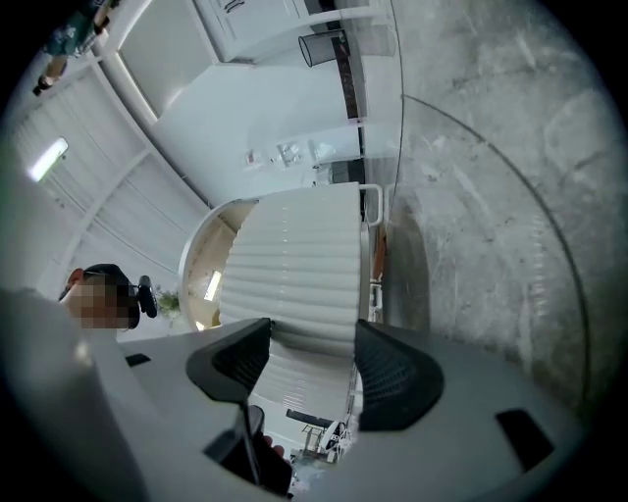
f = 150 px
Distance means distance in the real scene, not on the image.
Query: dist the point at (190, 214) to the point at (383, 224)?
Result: Somewhere around 120.3in.
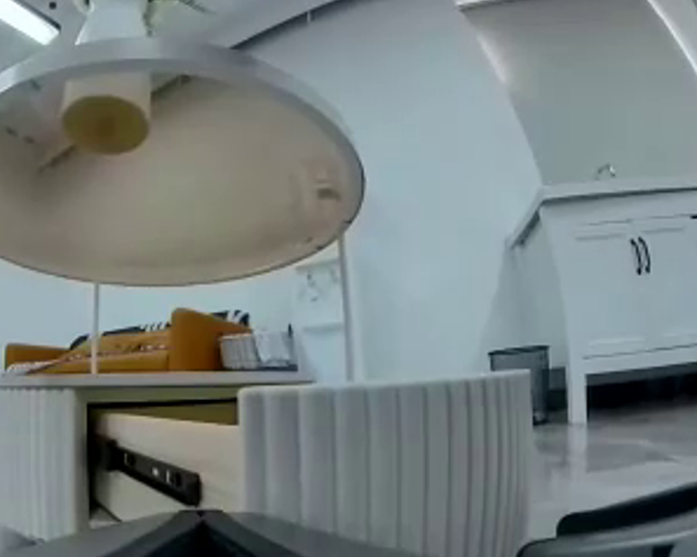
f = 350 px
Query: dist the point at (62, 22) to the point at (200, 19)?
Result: Somewhere around 40.5in.
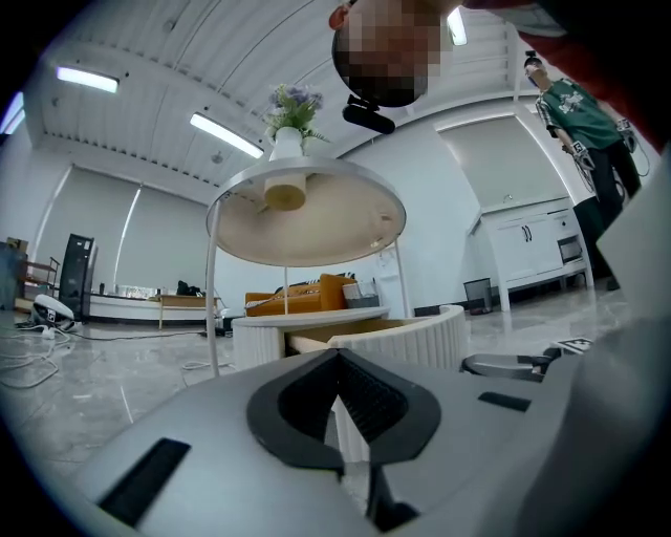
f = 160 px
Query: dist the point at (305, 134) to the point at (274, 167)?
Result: Somewhere around 10.9in.
